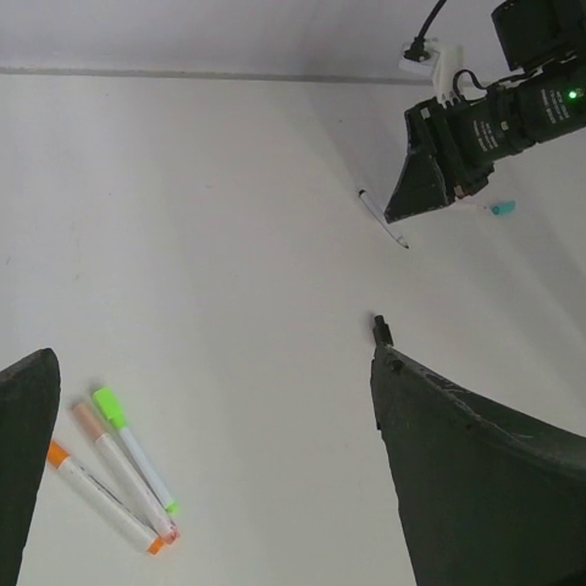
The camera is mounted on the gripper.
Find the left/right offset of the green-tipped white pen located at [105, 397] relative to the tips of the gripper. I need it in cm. 8.7 cm left.
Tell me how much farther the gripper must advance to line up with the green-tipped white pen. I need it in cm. 11.6 cm.
